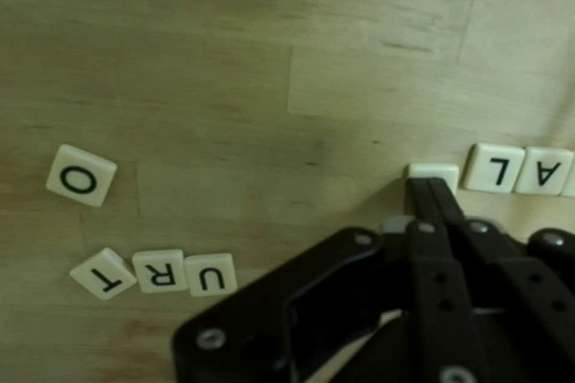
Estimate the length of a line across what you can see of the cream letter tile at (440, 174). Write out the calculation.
Actual size ~ 2.0 cm
Opposite edges: (410, 164), (458, 180)
Apparent size = sqrt((458 - 410)**2 + (180 - 164)**2) = 51 px
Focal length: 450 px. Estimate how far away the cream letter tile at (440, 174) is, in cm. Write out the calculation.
Distance = focal length * actual size / apparent size = 450 * 2.0 / 51 = 17.6 cm
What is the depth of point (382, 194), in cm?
17.5
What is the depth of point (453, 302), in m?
0.09
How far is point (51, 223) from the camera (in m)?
0.17
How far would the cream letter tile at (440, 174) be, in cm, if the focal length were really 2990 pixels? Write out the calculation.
Distance = focal length * actual size / apparent size = 2990 * 2.0 / 51 = 117.3 cm
